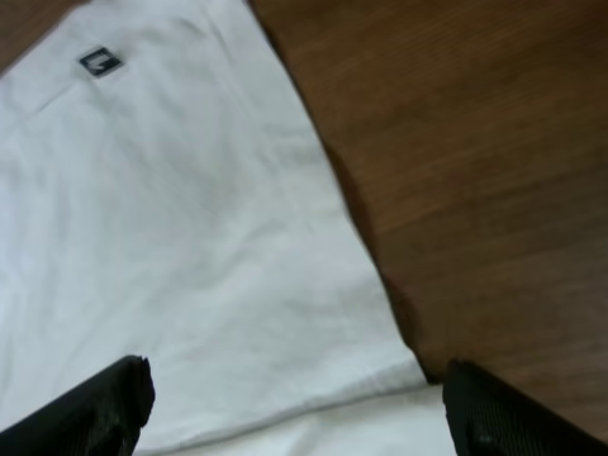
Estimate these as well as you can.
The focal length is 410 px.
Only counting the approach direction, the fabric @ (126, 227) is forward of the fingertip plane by 14 centimeters.
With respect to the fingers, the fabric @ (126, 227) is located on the left.
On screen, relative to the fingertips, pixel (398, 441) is lower.
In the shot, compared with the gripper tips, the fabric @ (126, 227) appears higher.
